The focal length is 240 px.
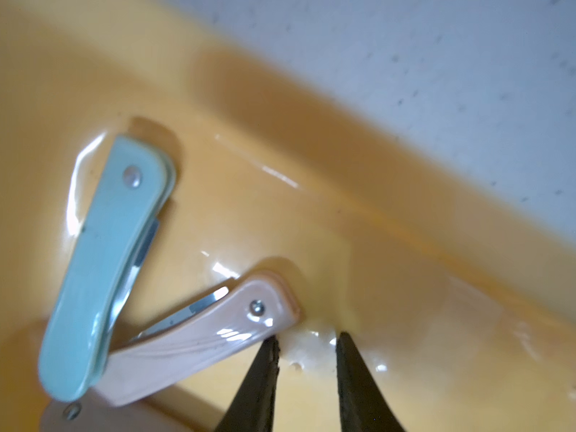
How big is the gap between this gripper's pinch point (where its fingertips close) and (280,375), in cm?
1.8

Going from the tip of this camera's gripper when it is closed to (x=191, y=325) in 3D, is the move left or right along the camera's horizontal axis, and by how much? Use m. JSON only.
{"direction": "left", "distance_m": 0.042}

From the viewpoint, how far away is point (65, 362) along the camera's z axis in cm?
9.7

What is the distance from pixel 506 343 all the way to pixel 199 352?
11.6 centimetres

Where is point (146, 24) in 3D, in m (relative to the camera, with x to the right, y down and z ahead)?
(-0.046, -0.058, 0.081)

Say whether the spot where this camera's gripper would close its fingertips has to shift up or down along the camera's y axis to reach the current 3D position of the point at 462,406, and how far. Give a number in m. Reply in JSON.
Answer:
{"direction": "down", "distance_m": 0.022}

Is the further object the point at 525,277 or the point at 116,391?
the point at 116,391

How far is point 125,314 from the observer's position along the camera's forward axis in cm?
10.5

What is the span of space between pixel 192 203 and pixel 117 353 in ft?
0.211

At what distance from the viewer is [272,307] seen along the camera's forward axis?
0.284 ft

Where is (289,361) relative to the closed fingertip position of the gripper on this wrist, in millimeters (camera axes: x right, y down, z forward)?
(-6, 7, 6)

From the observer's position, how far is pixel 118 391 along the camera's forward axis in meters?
0.104

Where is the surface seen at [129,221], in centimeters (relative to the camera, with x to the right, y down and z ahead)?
(-5.3, 0.2, 8.6)

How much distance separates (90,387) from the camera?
0.348ft

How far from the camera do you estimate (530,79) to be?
6.7cm

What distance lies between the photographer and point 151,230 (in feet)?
0.303

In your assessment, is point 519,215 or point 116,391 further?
point 116,391

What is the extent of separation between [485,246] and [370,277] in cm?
4.1

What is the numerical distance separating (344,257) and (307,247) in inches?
0.56

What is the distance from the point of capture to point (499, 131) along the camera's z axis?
0.072 meters

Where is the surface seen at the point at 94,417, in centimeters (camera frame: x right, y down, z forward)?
(-7.9, 7.7, 10.6)

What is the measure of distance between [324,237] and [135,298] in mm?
80

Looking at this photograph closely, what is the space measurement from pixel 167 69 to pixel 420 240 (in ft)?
0.340

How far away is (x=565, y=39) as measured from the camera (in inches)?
2.50
